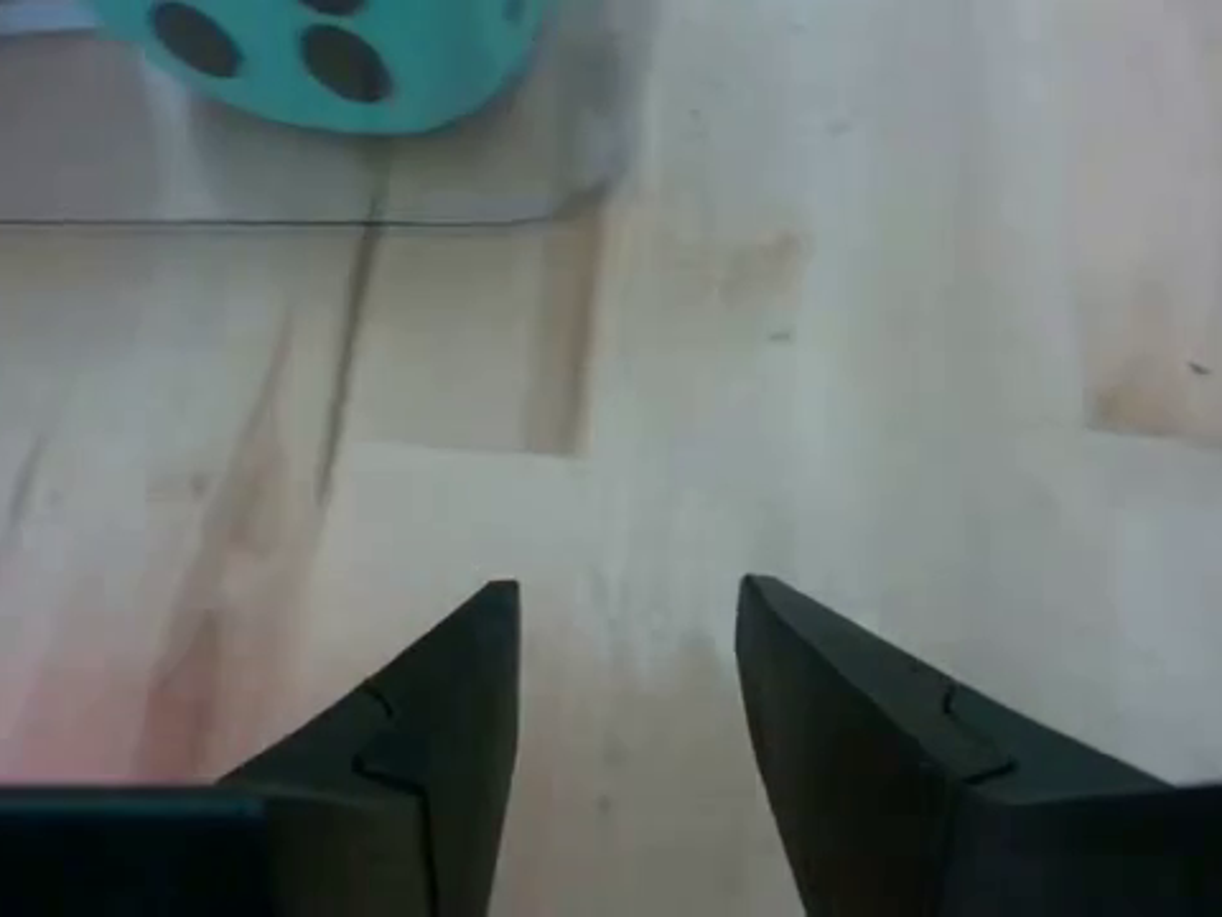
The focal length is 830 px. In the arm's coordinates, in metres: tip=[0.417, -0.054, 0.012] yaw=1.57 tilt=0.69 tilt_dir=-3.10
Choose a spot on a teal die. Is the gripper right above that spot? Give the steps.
Teal die: pixel (334, 64)
Going straight down, the gripper lands at: (628, 637)
Error right in the image ≈ -0.048 m
Error up in the image ≈ 0.091 m
Image right, in the arm's axes = (cos(yaw), sin(yaw)) = (cos(1.57), sin(1.57)) = (0.001, 1.000)
Image up, in the arm's axes = (-sin(yaw), cos(yaw)) = (-1.000, 0.001)
Move = error right * image right + error up * image up = -0.048 * (0.001, 1.000) + 0.091 * (-1.000, 0.001) = (-0.091, -0.048) m
New position = tip + move = (0.417, -0.054) + (-0.091, -0.048) = (0.326, -0.102) m
Length of the move = sqrt((-0.091)^2 + (-0.048)^2) = 0.103 m
Lined up (within 0.02 m)? 0.103 >= 0.02, so no
